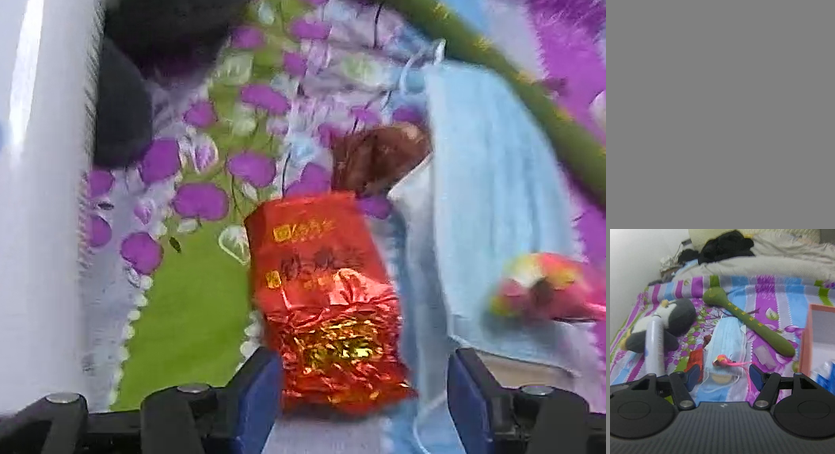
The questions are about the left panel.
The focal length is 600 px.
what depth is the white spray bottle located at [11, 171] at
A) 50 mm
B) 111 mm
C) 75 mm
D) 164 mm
D
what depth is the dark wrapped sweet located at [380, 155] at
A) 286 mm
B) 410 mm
A
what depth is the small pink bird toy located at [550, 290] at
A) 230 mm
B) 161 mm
A
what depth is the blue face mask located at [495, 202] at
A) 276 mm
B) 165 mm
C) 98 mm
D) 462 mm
A
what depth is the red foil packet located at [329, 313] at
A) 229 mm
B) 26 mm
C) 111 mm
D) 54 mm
A
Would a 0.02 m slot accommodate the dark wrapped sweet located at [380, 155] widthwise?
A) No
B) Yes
A
